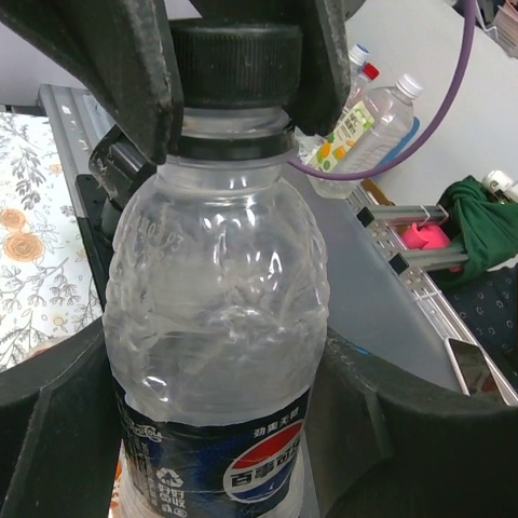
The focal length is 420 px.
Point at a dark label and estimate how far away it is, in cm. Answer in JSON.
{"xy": [193, 472], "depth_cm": 9.6}
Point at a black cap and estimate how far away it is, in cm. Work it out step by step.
Position in the image: (236, 65)
Opposite edges: (236, 23), (236, 108)
Span in the image = 108 − 23 = 85 px
Actual span ≈ 1.3 cm
Distance from the camera = focal length × actual span / span in the image = 420 × 1.3 / 85 = 6.4 cm
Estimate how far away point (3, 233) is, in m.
0.450
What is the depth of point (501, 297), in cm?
89.4
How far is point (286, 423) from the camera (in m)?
0.096
